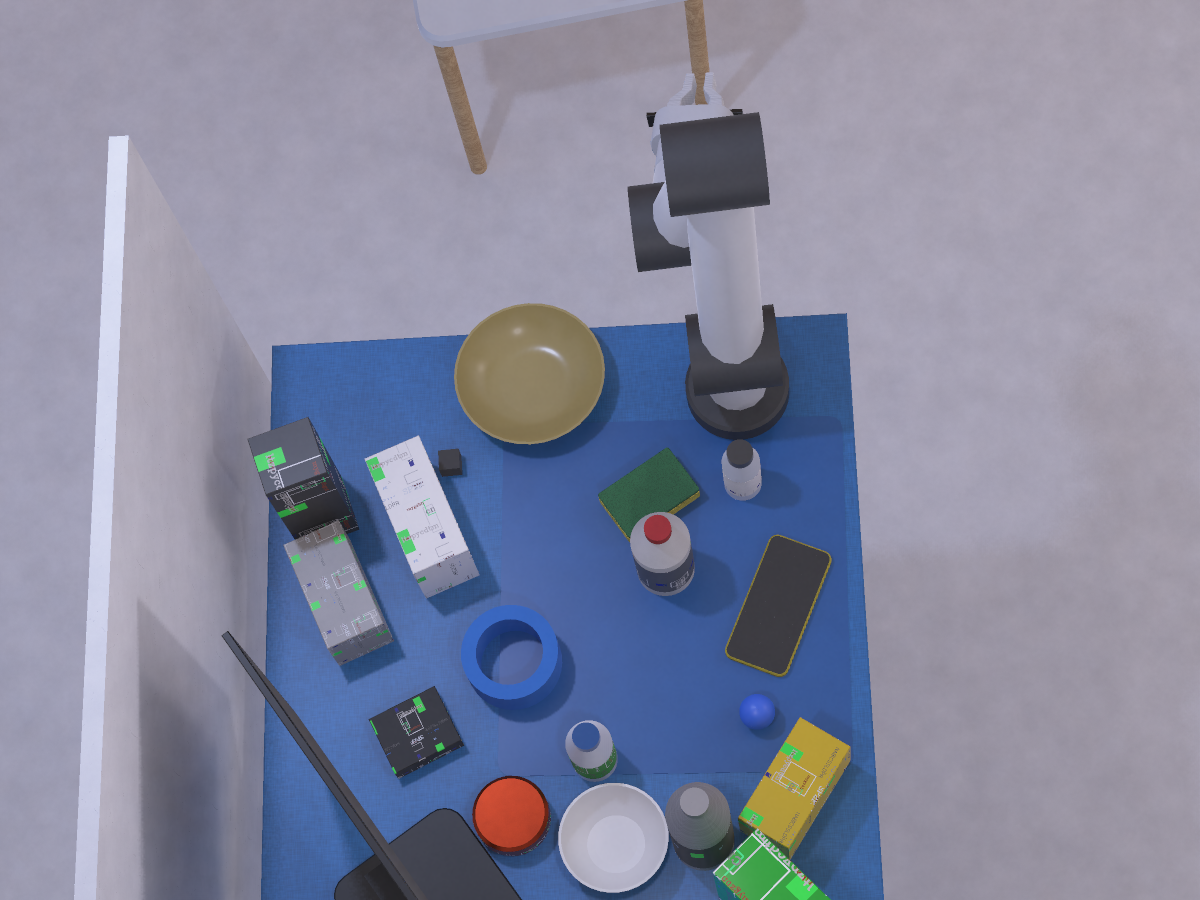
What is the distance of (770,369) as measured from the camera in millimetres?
2806

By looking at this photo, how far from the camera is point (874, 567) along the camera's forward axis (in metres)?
3.866

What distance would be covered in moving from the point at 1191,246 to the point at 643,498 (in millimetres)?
1457

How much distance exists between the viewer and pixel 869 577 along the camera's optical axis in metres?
3.861

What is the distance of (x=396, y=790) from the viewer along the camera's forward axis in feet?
9.328

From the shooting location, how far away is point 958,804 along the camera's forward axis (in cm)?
373.2

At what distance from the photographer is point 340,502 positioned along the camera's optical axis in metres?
2.855

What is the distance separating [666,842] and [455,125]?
5.755 feet

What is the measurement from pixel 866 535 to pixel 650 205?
1322mm

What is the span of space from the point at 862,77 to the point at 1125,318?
59.4 cm

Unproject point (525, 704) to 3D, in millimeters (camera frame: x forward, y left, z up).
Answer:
(2847, 84, -287)

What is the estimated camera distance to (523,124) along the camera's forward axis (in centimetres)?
417.4

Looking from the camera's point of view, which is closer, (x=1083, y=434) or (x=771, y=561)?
(x=771, y=561)

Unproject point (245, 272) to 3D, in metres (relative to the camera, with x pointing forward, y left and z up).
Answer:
(4.126, 0.579, 0.290)

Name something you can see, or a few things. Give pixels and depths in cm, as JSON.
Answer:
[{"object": "phone", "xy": [778, 605], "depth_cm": 286.8}, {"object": "block", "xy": [450, 462], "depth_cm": 294.5}]

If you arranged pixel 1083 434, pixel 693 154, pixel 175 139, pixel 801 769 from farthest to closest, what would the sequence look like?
pixel 175 139, pixel 1083 434, pixel 801 769, pixel 693 154

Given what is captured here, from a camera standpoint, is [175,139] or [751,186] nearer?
[751,186]

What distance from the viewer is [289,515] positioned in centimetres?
283.7
